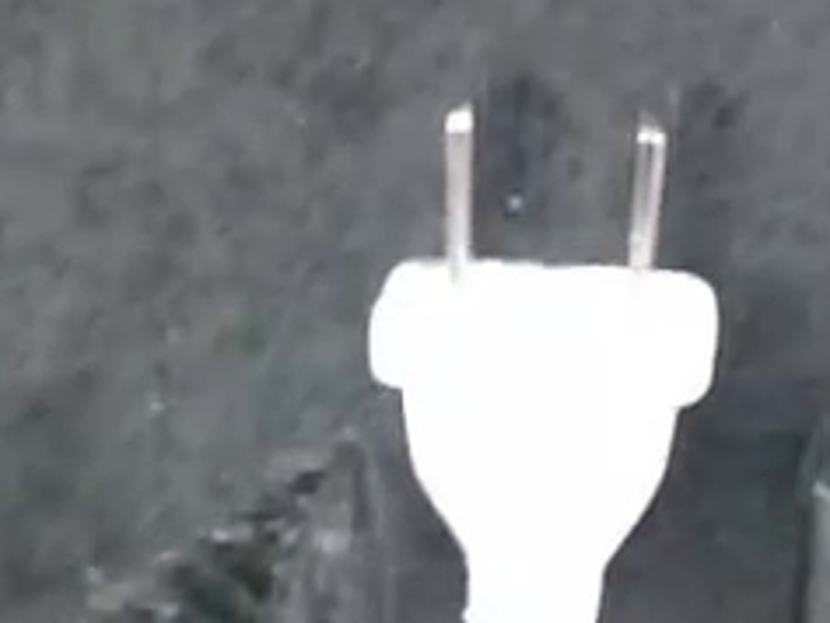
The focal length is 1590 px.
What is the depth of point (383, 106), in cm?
11.2
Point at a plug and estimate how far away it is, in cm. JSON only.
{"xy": [548, 379], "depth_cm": 10.7}
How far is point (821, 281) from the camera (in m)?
0.118
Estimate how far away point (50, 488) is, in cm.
12.5
